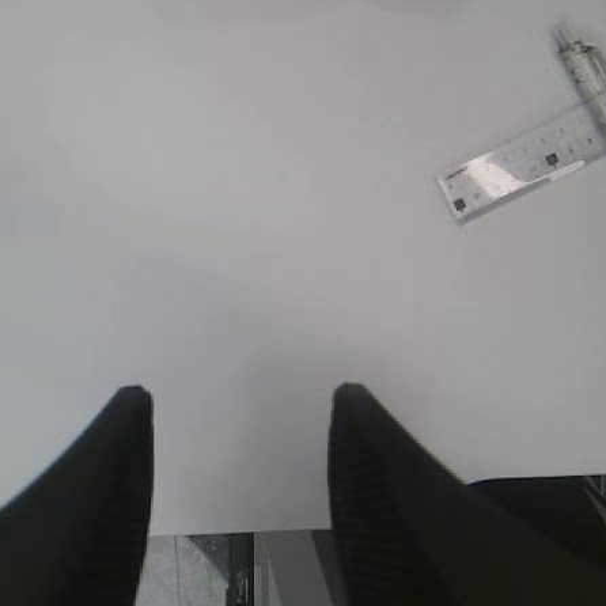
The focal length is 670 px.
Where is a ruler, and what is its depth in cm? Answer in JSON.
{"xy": [568, 143], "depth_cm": 33.9}
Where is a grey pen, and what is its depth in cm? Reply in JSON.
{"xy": [589, 69], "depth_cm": 33.5}
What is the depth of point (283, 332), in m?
0.35
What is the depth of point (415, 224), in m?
0.35
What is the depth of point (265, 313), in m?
0.35
